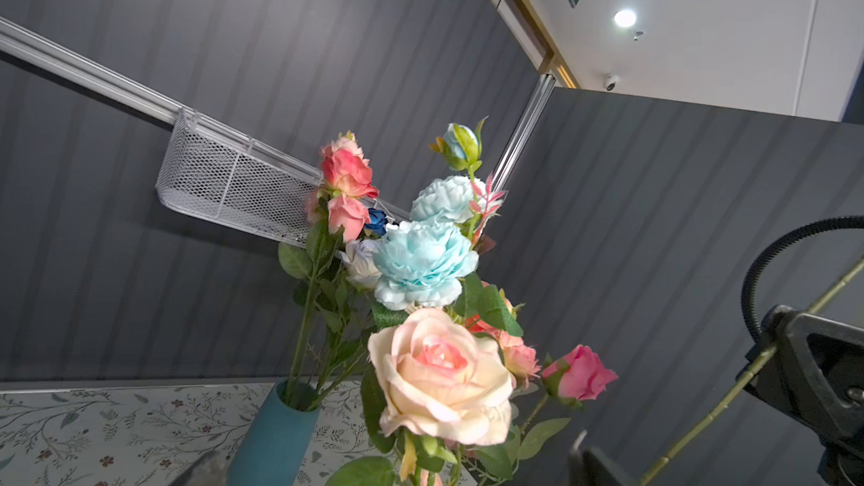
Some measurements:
### Which has the shorter real-world length, the blue cylinder vase or the pink rosebud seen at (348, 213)?
The pink rosebud.

### Down or up in the picture: which way must the blue cylinder vase go to end up at the pink rosebud?
Up.

### Without touching the camera, which way should the blue cylinder vase be moved sideways so that it's centred horizontally in the frame?
Right.

